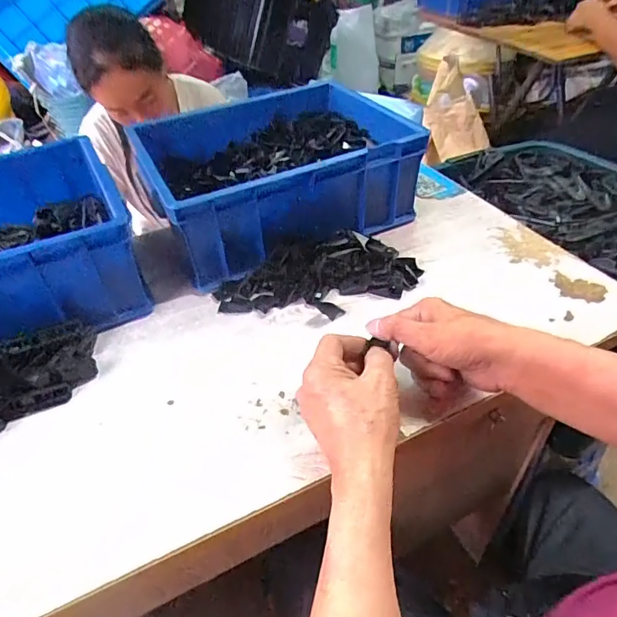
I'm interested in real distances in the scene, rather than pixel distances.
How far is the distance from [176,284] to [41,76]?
1.341 meters

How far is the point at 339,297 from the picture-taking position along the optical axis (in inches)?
21.67

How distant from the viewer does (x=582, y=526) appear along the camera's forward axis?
59.4cm

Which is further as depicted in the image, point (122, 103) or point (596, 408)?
point (122, 103)

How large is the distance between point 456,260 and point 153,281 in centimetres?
39.7

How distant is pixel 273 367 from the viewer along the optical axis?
1.564 feet

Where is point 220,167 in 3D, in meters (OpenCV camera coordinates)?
(-0.129, -0.207, 0.681)

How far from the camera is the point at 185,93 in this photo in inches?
46.01

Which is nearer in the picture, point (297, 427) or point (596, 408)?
point (596, 408)

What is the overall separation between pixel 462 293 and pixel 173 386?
340 mm

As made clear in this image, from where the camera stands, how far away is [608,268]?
2.153ft

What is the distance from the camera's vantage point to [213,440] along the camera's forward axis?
42.3 cm

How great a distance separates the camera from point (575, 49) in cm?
130.1

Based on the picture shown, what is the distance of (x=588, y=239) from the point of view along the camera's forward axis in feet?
2.292

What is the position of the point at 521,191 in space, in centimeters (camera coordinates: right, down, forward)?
(37.4, -20.6, 81.5)

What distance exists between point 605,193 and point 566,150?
6.62 inches

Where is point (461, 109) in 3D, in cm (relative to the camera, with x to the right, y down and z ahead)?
(48.5, -63.0, 146.6)

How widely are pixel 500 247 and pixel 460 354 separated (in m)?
0.279

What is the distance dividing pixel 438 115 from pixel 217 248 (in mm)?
1269

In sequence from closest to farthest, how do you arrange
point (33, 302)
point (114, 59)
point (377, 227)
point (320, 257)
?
point (33, 302) < point (320, 257) < point (377, 227) < point (114, 59)

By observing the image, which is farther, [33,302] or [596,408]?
[33,302]

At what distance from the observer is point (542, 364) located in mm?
354

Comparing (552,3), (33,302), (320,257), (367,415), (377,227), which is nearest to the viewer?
(367,415)
